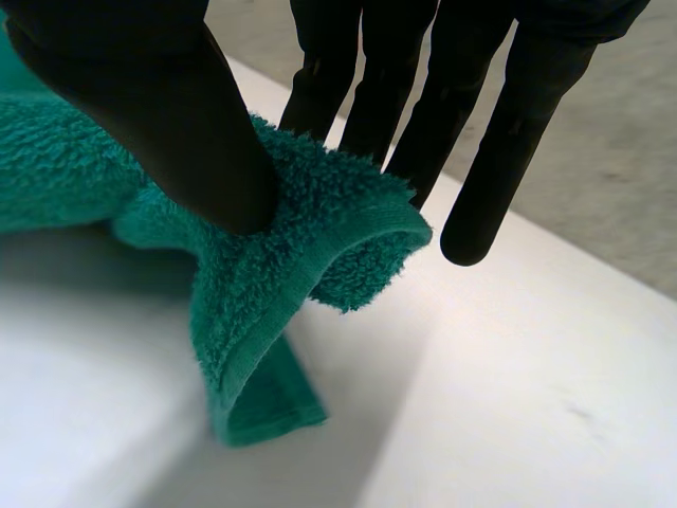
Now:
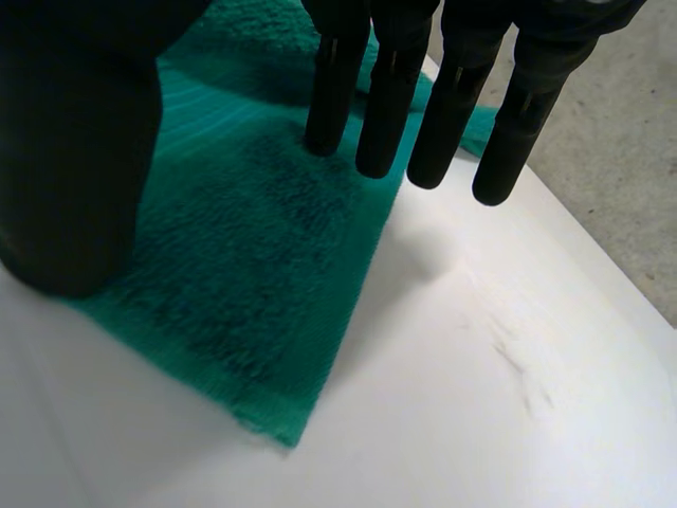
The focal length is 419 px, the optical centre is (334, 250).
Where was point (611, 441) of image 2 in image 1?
[654, 431]
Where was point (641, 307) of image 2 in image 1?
[626, 287]
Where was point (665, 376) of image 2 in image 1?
[664, 345]
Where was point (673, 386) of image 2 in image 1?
[672, 351]
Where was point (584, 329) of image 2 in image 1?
[603, 349]
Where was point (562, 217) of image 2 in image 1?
[543, 241]
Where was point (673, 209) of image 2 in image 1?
[618, 205]
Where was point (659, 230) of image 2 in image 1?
[614, 222]
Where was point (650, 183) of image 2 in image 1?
[594, 192]
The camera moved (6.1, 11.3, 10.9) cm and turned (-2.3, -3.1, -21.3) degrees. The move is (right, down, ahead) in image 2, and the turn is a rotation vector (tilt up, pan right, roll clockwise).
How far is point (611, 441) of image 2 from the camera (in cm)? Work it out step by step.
Match in image 1: (654, 431)
Lens distortion: small
With the camera's turn undone = (654, 431) rotated by (2.3, 3.1, 21.3) degrees = (596, 527)
Shift in y = 527 - 441 = 86 px
Pixels from centre = 527 - 250 = 277 px
Depth = (focal length * move down - pixels from centre * move ahead) / shift = (419 * 11.3 - 277 * 10.9) / 86 = (4734.7 - 3019.3) / 86 = 1715.4 / 86 = 19.9 cm
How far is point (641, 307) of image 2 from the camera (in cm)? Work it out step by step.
Match in image 1: (626, 287)
Lens distortion: small
With the camera's turn undone = (626, 287) rotated by (2.3, 3.1, 21.3) degrees = (626, 382)
Shift in y = 382 - 307 = 75 px
Pixels from centre = 382 - 250 = 132 px
Depth = (focal length * move down - pixels from centre * move ahead) / shift = (419 * 11.3 - 132 * 10.9) / 75 = (4734.7 - 1438.8) / 75 = 3295.9 / 75 = 43.9 cm
